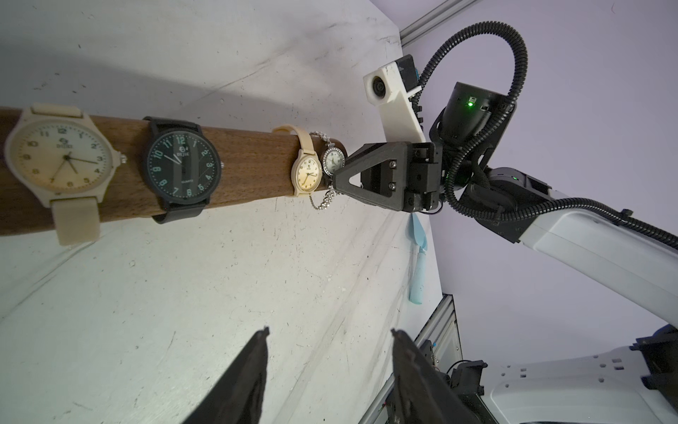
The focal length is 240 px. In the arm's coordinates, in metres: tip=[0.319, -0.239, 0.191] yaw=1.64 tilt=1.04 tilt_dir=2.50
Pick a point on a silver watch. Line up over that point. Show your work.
Silver watch: at (333, 160)
Where the gripper would land: (188, 305)
Offset right in the image ≈ 0.083 m
Offset up in the image ≈ 0.126 m
Image right, in the arm's axes = (cos(yaw), sin(yaw)) = (cos(1.64), sin(1.64)) = (-0.069, 0.998)
Image up, in the arm's axes = (-sin(yaw), cos(yaw)) = (-0.998, -0.069)
Move = offset right * image right + offset up * image up = 0.083 * (-0.069, 0.998) + 0.126 * (-0.998, -0.069) = (-0.131, 0.074) m
New position = tip + move = (0.319, -0.239) + (-0.131, 0.074) = (0.188, -0.165) m
Length of the move = sqrt((-0.131)^2 + 0.074^2) = 0.150 m
Lined up to begin with (within 0.02 m)? 0.150 >= 0.02, so no
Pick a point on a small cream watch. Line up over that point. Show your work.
Small cream watch: at (307, 173)
Where the gripper would land: (188, 305)
Offset right in the image ≈ 0.052 m
Offset up in the image ≈ 0.106 m
Image right, in the arm's axes = (cos(yaw), sin(yaw)) = (cos(1.64), sin(1.64)) = (-0.069, 0.998)
Image up, in the arm's axes = (-sin(yaw), cos(yaw)) = (-0.998, -0.069)
Move = offset right * image right + offset up * image up = 0.052 * (-0.069, 0.998) + 0.106 * (-0.998, -0.069) = (-0.109, 0.045) m
New position = tip + move = (0.319, -0.239) + (-0.109, 0.045) = (0.210, -0.194) m
Length of the move = sqrt((-0.109)^2 + 0.045^2) = 0.118 m
Lined up to begin with (within 0.02 m)? 0.118 >= 0.02, so no
